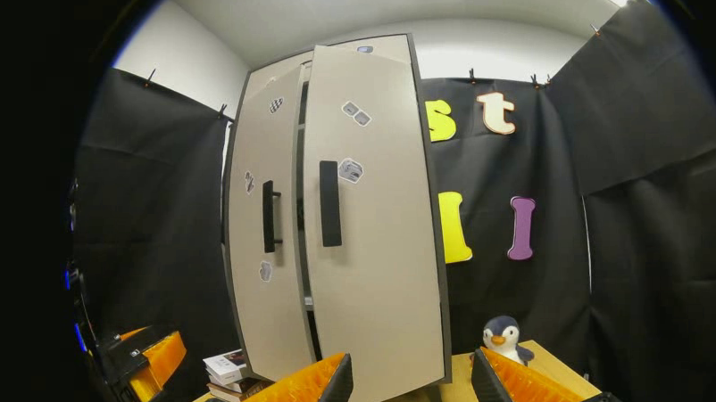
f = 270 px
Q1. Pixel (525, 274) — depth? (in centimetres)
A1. About 86.6 centimetres.

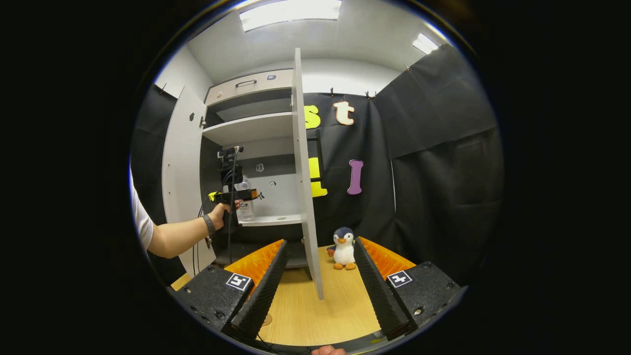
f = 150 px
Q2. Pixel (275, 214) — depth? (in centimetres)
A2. About 76.9 centimetres.

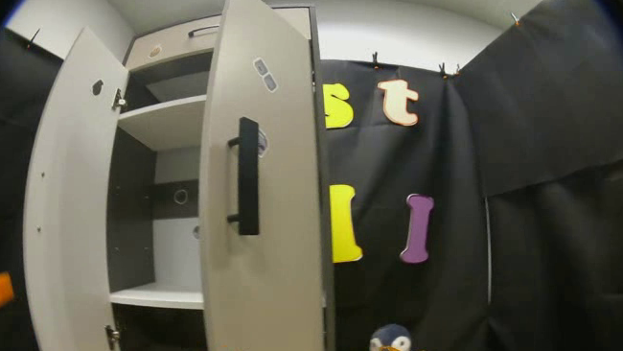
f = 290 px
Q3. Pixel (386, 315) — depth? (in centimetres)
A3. About 90.2 centimetres.

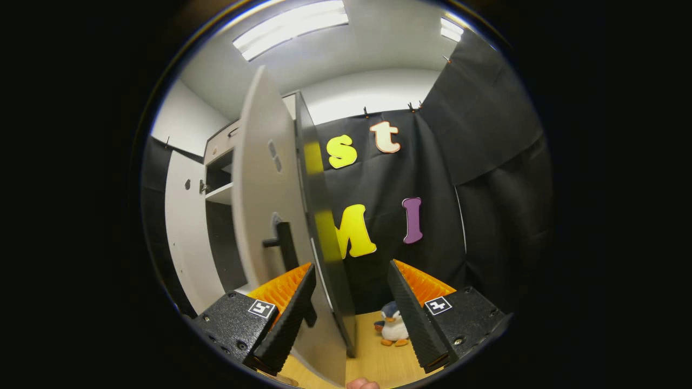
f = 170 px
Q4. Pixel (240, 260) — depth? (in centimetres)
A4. About 59.2 centimetres.

